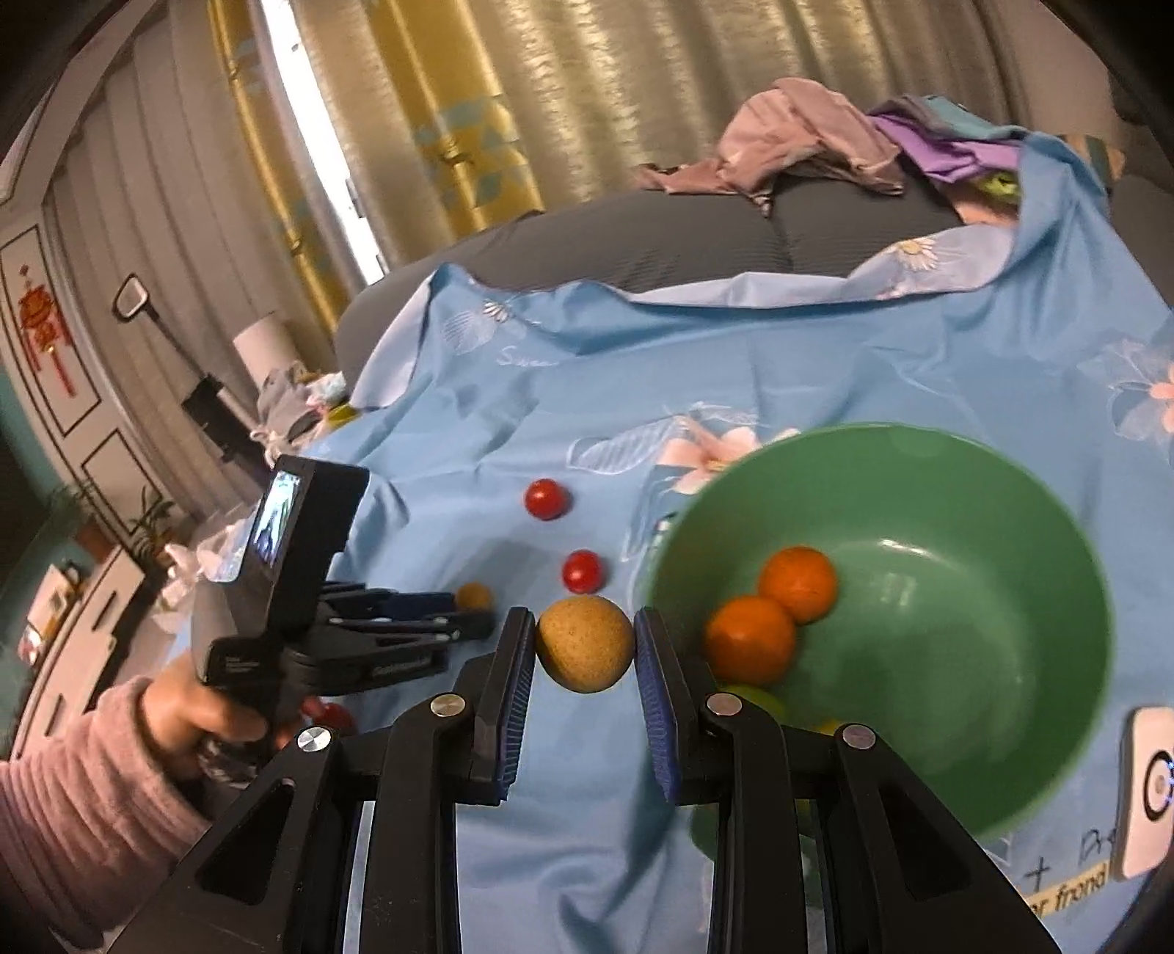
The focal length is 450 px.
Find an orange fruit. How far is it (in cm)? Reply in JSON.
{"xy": [797, 577], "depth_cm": 20.2}
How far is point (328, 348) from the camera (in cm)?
119.7
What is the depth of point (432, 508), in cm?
40.5
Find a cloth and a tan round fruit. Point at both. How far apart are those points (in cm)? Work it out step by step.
Cloth: at (764, 147), depth ~ 41.3 cm
Tan round fruit: at (585, 634), depth ~ 10.8 cm
Offset across the image ~ 54.2 cm
Depth offset = 41.3 - 10.8 = 30.5 cm
Distance = sqrt(offset across the image**2 + depth offset**2) = sqrt(54.2**2 + 30.5**2) = 62.2 cm
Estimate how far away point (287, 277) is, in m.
1.029
